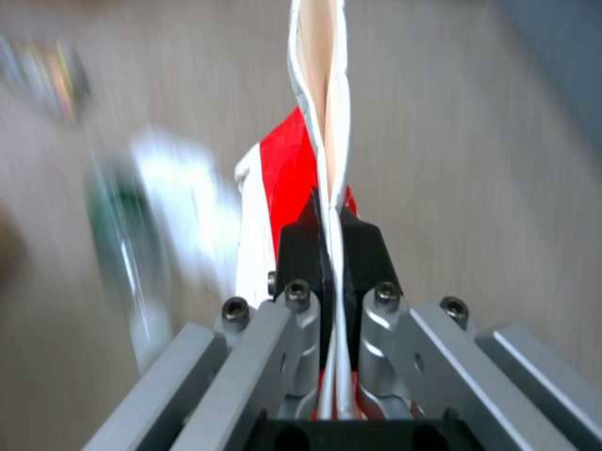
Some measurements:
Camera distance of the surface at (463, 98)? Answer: 15.9 inches
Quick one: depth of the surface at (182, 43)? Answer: 17.2 inches
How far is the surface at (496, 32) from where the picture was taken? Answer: 19.7 inches
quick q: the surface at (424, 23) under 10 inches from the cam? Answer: no
